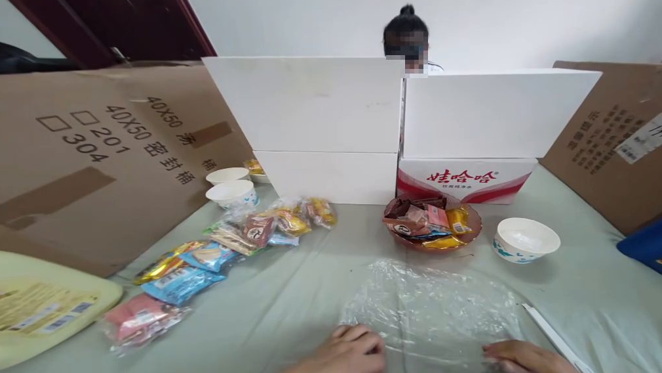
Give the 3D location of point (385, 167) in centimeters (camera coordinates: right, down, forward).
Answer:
(13.5, -6.3, 49.3)

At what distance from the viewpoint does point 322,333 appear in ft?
1.154

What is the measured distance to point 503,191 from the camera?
0.468 m

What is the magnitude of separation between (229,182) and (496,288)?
2.482ft

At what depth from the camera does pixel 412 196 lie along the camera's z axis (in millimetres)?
520

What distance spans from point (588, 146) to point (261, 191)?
3.513ft

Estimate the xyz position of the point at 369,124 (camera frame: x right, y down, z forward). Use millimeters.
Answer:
(82, -167, 421)

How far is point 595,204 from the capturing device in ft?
1.325

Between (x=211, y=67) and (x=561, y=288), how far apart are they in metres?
0.837

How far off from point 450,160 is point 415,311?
1.397 ft

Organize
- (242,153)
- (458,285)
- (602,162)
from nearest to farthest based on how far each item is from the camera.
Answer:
1. (458,285)
2. (602,162)
3. (242,153)

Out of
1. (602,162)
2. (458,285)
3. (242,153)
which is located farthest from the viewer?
(242,153)

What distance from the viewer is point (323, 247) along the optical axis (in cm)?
49.8

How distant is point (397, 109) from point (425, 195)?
0.954 ft

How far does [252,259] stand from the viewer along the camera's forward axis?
51.1 cm

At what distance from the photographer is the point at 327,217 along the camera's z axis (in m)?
0.542

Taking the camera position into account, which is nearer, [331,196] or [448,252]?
[448,252]

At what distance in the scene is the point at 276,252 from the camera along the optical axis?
1.687 feet

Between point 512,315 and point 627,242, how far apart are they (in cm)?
39.9

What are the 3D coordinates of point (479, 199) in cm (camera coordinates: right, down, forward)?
(43.0, 4.9, 51.1)

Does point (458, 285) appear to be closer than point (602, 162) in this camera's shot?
Yes

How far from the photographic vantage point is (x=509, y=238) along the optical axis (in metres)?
0.338
